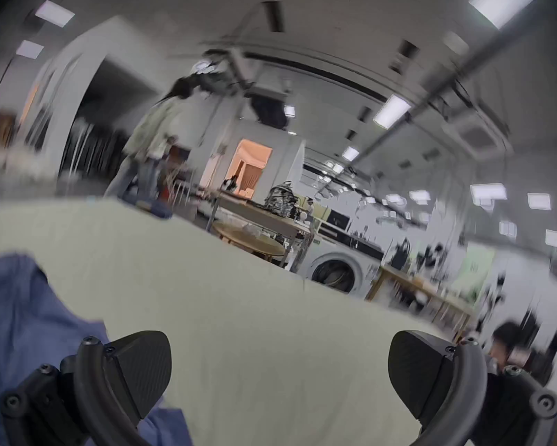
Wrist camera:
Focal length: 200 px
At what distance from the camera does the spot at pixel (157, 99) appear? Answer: Somewhere near 3599mm.
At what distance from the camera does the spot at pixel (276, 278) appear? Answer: Somewhere near 803mm.
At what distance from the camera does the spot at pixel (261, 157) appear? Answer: Somewhere near 6697mm.
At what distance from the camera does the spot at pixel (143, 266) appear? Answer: Somewhere near 435mm.
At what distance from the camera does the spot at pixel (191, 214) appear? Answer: Somewhere near 3606mm.
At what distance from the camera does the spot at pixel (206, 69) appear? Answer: Somewhere near 4285mm.
